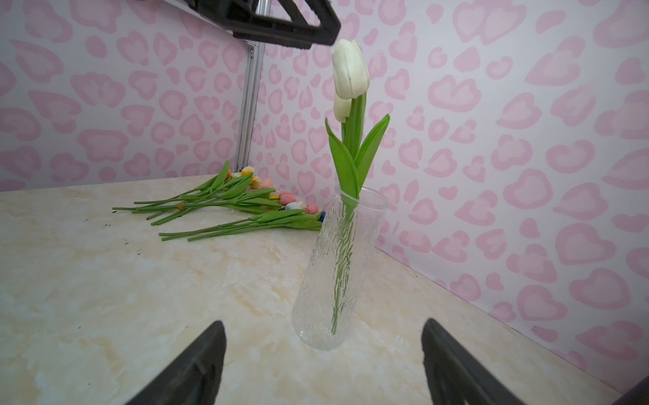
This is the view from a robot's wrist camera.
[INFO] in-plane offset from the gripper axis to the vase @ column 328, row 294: Right: 0.9 cm, then down: 12.9 cm
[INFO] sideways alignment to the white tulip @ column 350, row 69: Right: 2.7 cm
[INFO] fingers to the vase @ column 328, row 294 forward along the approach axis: 13.8 cm
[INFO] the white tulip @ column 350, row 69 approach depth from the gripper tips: 16.1 cm
